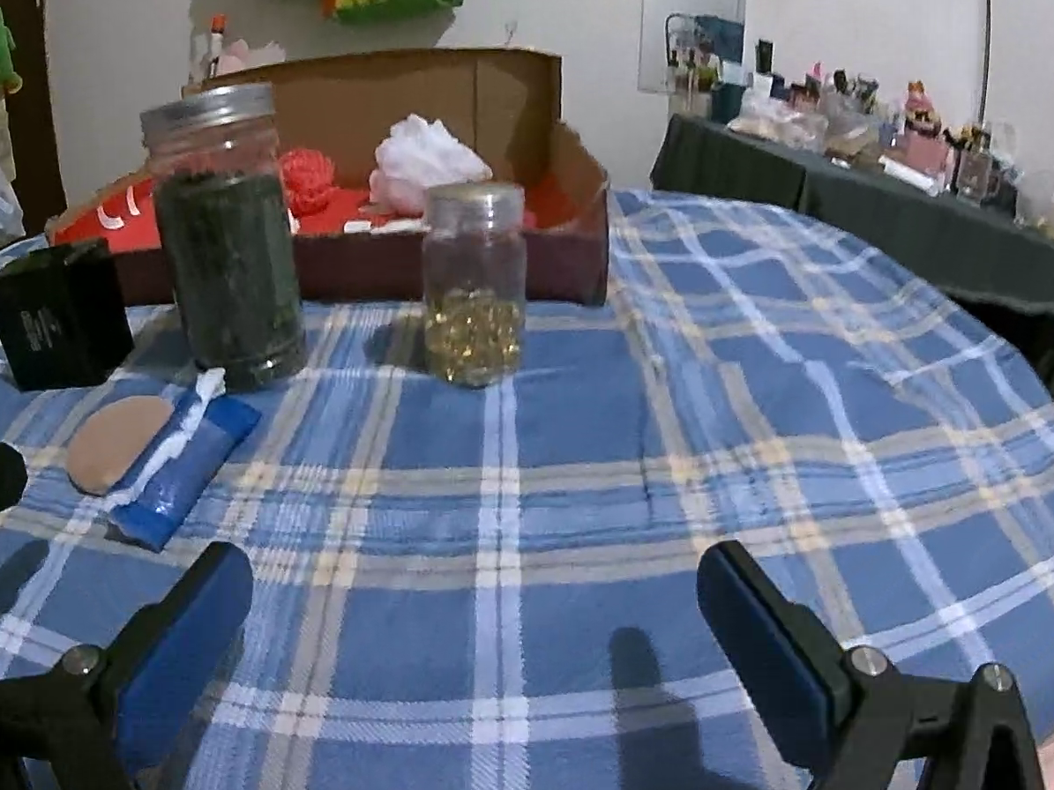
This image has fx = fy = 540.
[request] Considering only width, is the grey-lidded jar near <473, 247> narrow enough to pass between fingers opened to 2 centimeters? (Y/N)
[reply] N
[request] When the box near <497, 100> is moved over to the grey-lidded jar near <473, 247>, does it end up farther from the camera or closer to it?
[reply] Closer
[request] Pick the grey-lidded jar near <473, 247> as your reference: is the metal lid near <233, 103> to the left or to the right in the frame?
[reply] Left
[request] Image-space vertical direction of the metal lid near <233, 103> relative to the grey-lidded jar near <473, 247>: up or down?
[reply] Up
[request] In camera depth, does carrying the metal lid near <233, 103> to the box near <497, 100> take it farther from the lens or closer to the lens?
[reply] Farther
